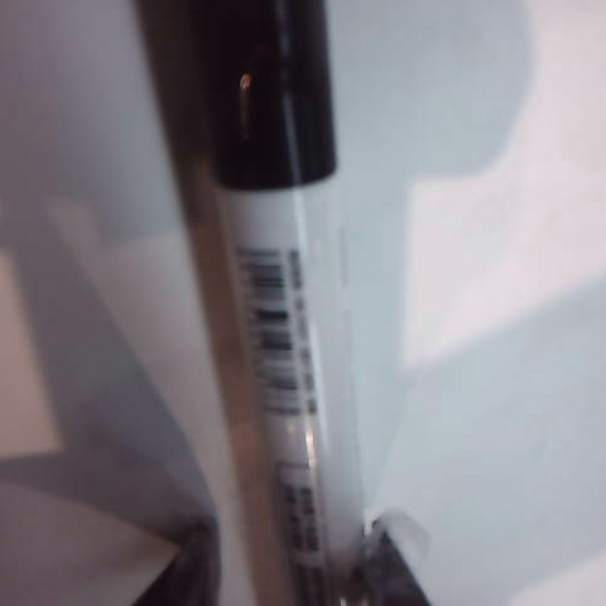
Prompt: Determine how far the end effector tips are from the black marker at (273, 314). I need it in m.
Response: 0.040 m

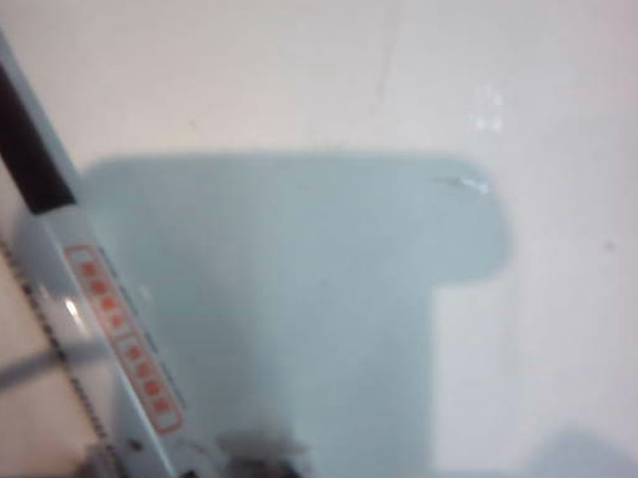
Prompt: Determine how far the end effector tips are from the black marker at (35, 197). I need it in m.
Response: 0.051 m

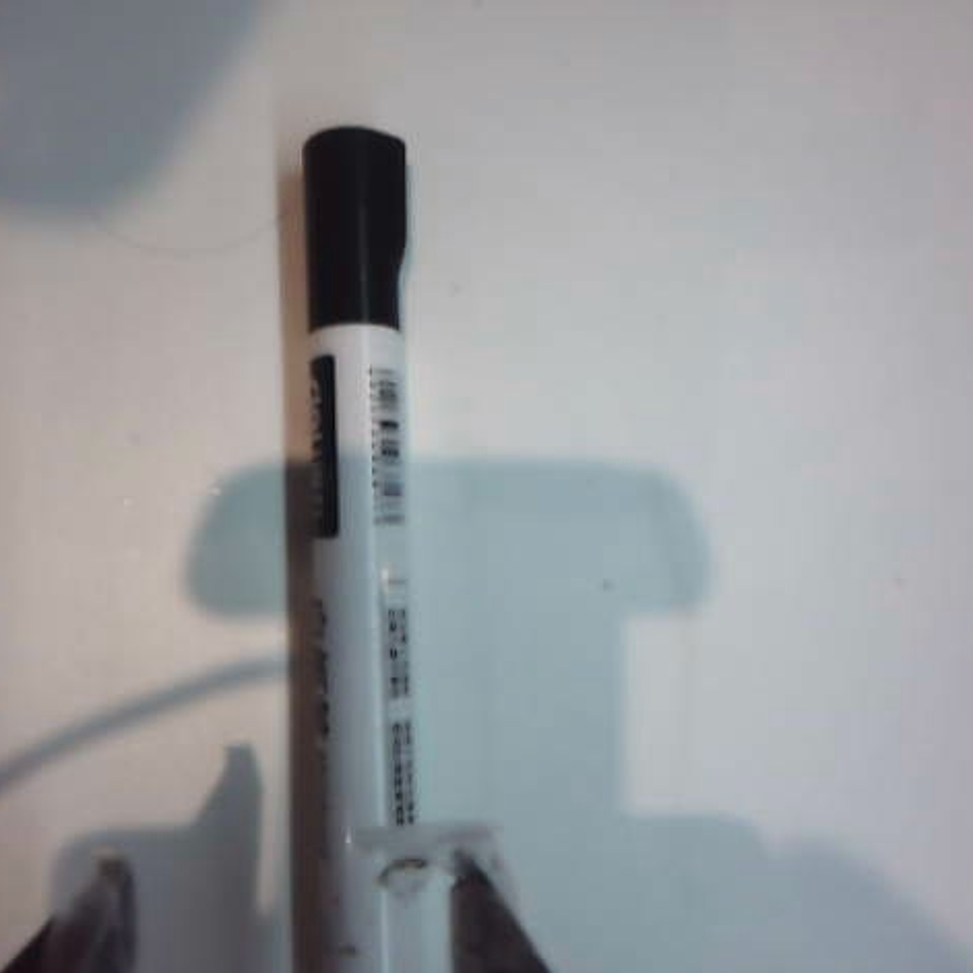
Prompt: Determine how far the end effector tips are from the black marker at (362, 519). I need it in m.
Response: 0.065 m

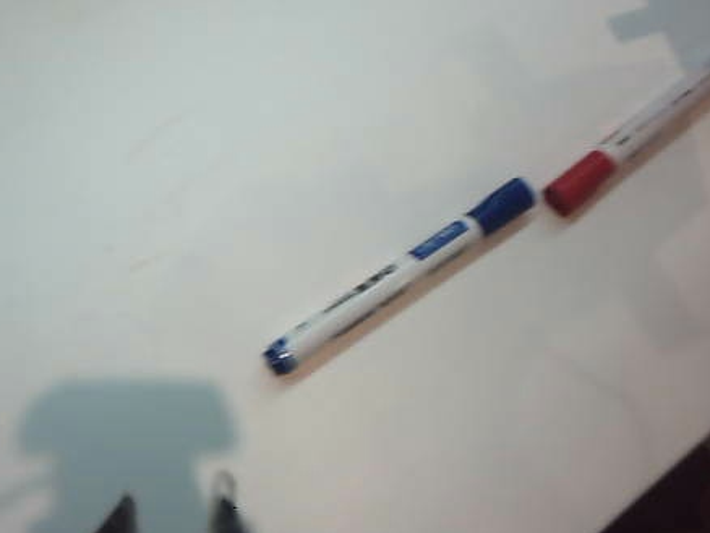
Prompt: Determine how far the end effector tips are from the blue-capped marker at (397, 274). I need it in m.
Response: 0.249 m

